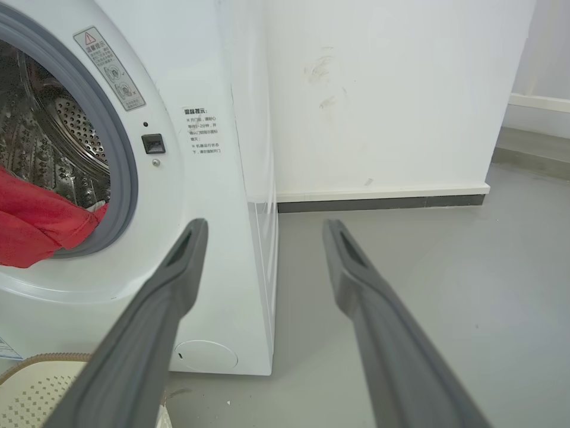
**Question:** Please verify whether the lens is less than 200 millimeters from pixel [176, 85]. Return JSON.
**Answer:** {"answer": false}

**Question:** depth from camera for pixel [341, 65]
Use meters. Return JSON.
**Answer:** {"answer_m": 0.786}

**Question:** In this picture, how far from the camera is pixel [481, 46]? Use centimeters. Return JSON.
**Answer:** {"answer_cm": 74.3}

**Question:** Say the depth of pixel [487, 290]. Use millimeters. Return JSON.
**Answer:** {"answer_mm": 733}

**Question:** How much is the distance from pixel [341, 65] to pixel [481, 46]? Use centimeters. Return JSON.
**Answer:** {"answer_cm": 33.9}

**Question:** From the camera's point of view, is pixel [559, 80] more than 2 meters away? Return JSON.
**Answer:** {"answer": false}

